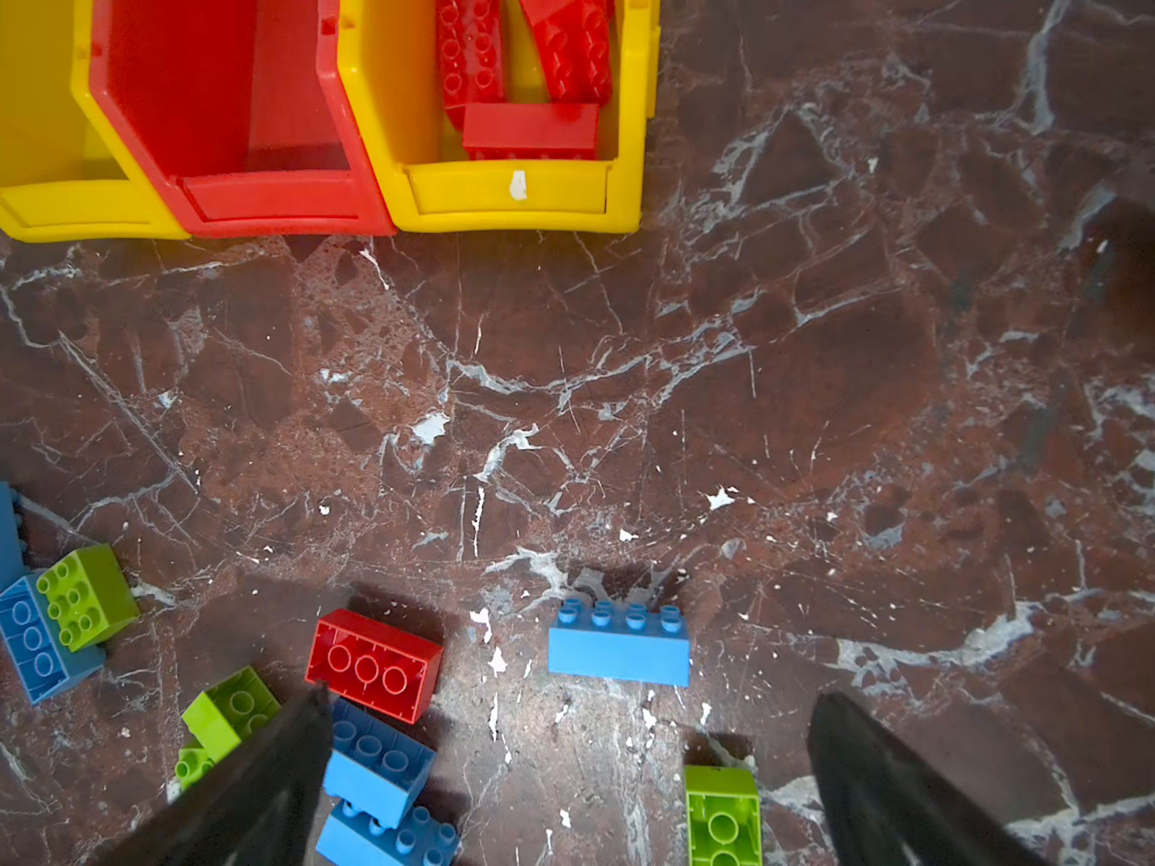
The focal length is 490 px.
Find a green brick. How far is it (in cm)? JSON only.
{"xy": [83, 584], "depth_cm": 28.7}
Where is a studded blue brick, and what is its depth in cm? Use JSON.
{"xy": [636, 647], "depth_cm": 21.9}
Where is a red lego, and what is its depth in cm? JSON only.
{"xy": [376, 662], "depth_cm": 25.1}
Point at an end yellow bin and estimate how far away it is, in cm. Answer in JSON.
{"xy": [444, 193], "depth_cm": 22.6}
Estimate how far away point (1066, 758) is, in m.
0.22
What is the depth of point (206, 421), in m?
0.29
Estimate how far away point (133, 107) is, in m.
0.22
